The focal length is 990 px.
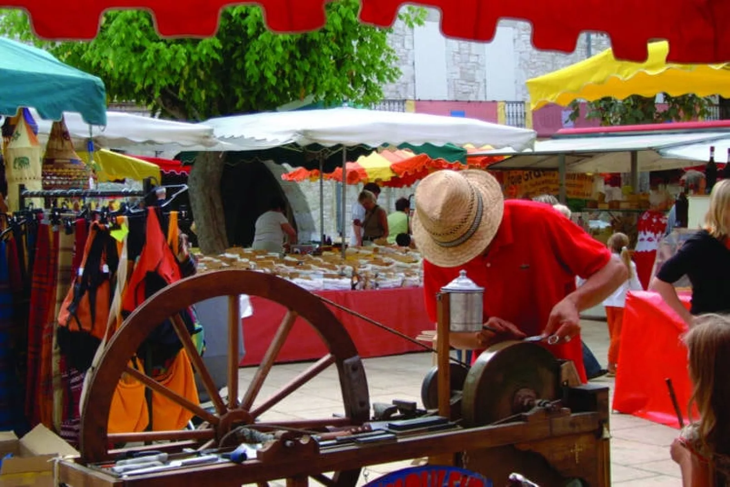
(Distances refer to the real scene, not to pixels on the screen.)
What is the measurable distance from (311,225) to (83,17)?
1988 centimetres

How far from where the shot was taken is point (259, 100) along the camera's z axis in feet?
53.8

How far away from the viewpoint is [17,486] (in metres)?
3.95

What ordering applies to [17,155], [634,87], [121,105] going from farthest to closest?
1. [121,105]
2. [634,87]
3. [17,155]

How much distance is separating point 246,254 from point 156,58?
19.1ft

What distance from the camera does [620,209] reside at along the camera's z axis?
42.9 ft

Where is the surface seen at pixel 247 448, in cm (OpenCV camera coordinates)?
(-33, 58, 280)

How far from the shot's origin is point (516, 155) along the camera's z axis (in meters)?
14.5

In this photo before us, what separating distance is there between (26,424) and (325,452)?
282 centimetres

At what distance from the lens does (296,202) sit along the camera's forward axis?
22.9m

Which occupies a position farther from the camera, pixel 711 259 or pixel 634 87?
pixel 634 87

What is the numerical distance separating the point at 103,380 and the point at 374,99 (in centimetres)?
1531

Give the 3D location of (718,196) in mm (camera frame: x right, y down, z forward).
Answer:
(1612, -216, 4512)

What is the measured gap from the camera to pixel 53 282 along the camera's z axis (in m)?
5.06

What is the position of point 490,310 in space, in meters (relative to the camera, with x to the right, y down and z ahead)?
(0.51, 0.27, 3.98)

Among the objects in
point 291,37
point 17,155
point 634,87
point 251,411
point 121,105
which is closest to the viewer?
point 251,411

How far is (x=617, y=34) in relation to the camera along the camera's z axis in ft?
12.7

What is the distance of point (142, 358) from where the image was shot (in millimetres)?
5043

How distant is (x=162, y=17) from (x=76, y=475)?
1.51 meters

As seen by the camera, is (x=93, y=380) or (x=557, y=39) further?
(x=557, y=39)

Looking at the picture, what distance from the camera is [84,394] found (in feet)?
9.55

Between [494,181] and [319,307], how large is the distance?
116 cm

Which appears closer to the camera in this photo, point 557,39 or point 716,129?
point 557,39
